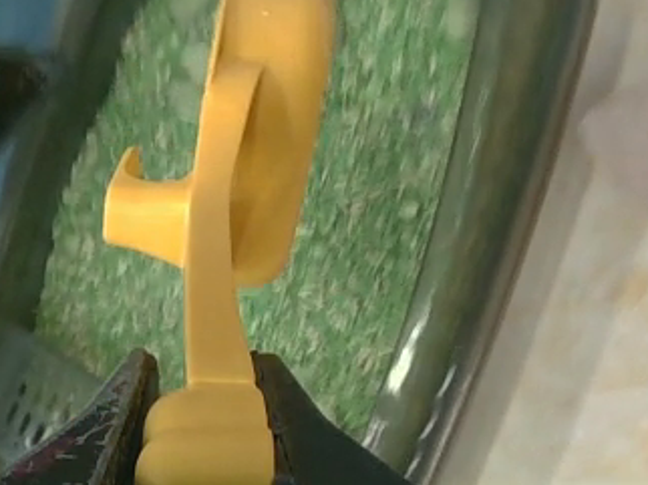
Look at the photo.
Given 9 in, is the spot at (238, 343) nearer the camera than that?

Yes.

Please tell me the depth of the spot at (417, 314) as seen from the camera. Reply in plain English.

The depth of the spot at (417, 314) is 12.2 in.

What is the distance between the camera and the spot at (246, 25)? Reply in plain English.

In camera coordinates, the spot at (246, 25) has a depth of 7.6 in.

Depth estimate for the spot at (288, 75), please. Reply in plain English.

The camera depth at the spot at (288, 75) is 7.7 in.

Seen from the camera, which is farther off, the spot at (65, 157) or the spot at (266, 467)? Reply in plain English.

When the spot at (65, 157) and the spot at (266, 467) are compared by camera distance, the farther is the spot at (65, 157).

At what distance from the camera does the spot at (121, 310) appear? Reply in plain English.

From the lens, the spot at (121, 310) is about 16.8 in away.

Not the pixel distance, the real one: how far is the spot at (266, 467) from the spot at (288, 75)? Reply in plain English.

The distance of the spot at (266, 467) from the spot at (288, 75) is about 4.8 in.

